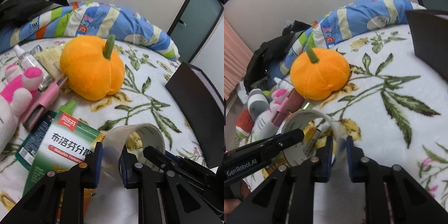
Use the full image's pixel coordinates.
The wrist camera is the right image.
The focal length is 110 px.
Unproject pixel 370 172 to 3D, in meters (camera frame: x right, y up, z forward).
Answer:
(0.024, -0.043, 0.063)

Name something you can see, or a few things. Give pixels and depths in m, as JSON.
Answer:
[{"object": "blanket", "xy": [390, 120], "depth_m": 0.131}]

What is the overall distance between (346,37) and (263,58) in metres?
0.499

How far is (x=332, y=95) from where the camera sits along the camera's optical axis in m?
0.232

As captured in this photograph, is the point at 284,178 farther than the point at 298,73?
No

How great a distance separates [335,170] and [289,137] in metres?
0.078

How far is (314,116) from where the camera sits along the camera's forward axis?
151 mm

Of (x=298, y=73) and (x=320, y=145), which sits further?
(x=298, y=73)

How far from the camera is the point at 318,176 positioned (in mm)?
67

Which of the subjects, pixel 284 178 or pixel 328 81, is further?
pixel 328 81

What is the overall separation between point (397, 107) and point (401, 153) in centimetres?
6.7

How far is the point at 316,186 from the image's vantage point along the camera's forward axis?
13.1cm

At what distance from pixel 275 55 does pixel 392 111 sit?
63.2 centimetres

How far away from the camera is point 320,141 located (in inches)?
6.95

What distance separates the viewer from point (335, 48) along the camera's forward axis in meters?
0.428

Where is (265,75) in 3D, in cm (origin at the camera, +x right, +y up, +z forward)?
(-47.3, 23.7, 55.9)

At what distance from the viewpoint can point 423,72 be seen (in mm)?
138

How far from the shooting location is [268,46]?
46.3 cm
